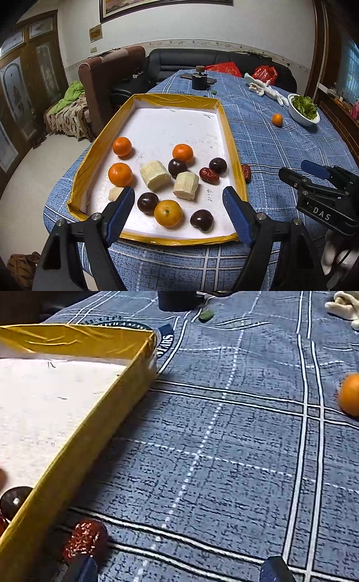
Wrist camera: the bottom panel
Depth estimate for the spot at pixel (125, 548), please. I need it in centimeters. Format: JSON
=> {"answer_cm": 18.1}
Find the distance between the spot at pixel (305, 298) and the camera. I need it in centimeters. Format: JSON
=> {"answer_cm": 49.2}
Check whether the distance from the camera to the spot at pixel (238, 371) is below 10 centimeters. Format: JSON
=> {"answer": false}
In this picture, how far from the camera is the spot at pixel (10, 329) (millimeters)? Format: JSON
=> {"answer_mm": 345}
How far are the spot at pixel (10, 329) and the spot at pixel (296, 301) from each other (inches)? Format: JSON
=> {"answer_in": 15.9}
